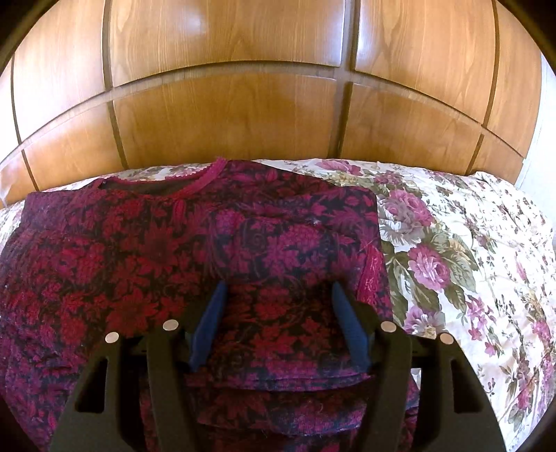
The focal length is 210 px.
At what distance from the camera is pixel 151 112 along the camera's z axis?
26.3cm

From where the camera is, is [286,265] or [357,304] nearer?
[357,304]

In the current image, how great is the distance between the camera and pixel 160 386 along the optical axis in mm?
43

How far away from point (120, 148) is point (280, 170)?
32.2cm

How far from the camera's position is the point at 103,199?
127mm

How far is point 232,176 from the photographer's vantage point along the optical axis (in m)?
0.19

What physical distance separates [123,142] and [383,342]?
437 millimetres

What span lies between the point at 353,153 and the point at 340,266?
298mm

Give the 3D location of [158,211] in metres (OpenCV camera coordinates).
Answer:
(-0.081, -0.015, 0.129)

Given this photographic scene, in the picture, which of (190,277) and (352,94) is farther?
(352,94)

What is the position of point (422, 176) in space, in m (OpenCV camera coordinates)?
(0.238, -0.094, 0.290)

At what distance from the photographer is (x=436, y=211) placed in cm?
22.8

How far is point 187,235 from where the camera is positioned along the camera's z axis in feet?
0.41

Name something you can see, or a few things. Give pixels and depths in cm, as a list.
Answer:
- floral bedspread (451,250): 18.3 cm
- wooden headboard (226,114): 28.8 cm

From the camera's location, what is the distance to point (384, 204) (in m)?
0.23

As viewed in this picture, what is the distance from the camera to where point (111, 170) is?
318 mm

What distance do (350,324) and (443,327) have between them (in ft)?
0.39

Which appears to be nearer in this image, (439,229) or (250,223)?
(250,223)
